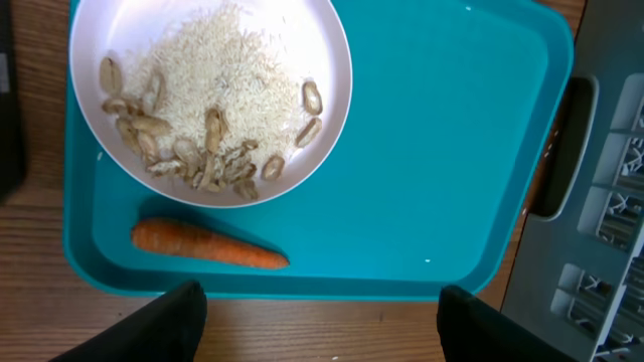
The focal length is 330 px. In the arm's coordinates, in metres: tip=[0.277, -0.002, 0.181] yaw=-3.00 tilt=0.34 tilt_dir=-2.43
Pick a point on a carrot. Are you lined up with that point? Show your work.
Carrot: at (166, 236)
Going straight down, the gripper lands at: (257, 164)
Gap right in the image ≈ -0.070 m
Gap up in the image ≈ -0.047 m
Image right, in the arm's axes = (cos(yaw), sin(yaw)) = (cos(-3.00), sin(-3.00)) = (-0.990, -0.141)
Image up, in the arm's axes = (-sin(yaw), cos(yaw)) = (0.141, -0.990)
Move = gap right × image right + gap up × image up = -0.070 × (-0.990, -0.141) + (-0.047) × (0.141, -0.990) = (0.063, 0.056) m
New position = tip + move = (0.277, -0.002) + (0.063, 0.056) = (0.340, 0.054) m
Length of the move = √(0.063² + 0.056²) = 0.084 m
Lined up (within 0.02 m)? 0.084 ≥ 0.02, so no
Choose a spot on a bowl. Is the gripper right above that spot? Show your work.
Bowl: at (117, 25)
Going straight down, the gripper lands at: (257, 164)
Gap right in the image ≈ -0.087 m
Gap up in the image ≈ 0.098 m
Image right, in the arm's axes = (cos(yaw), sin(yaw)) = (cos(-3.00), sin(-3.00)) = (-0.990, -0.141)
Image up, in the arm's axes = (-sin(yaw), cos(yaw)) = (0.141, -0.990)
Move = gap right × image right + gap up × image up = -0.087 × (-0.990, -0.141) + 0.098 × (0.141, -0.990) = (0.100, -0.085) m
New position = tip + move = (0.277, -0.002) + (0.100, -0.085) = (0.377, -0.087) m
Length of the move = √(0.100² + (-0.085)²) = 0.131 m
Lined up (within 0.02 m)? 0.131 ≥ 0.02, so no
